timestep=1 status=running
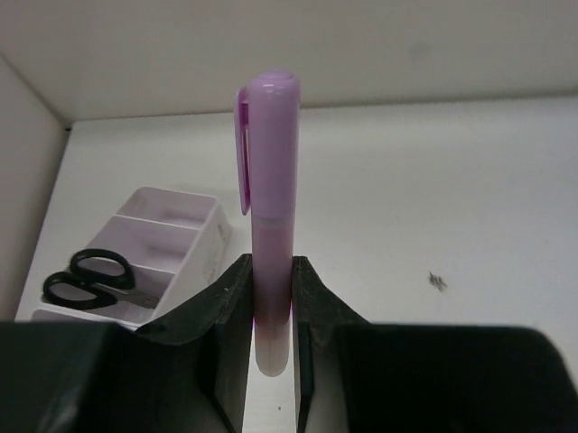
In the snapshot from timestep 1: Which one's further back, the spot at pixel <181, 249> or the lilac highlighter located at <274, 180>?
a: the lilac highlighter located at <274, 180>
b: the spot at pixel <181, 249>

b

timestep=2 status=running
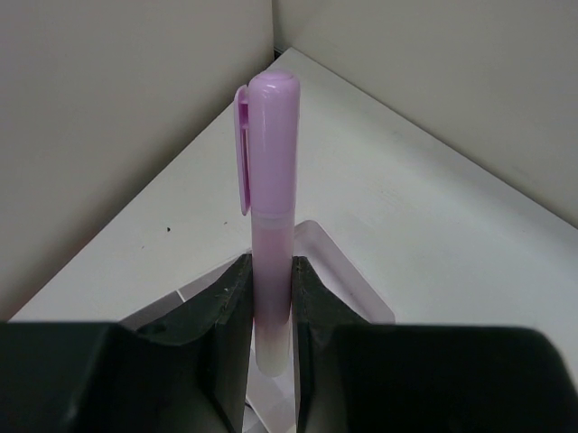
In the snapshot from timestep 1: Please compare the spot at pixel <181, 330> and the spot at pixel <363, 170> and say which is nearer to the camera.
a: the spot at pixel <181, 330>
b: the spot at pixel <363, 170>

a

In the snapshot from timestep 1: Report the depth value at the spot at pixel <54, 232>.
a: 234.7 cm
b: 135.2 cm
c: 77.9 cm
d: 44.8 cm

d

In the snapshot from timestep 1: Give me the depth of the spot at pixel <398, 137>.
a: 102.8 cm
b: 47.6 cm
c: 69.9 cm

b

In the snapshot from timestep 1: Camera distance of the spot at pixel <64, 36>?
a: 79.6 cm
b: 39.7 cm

b

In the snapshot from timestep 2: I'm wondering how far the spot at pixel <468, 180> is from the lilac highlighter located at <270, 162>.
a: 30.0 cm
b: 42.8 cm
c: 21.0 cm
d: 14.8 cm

a

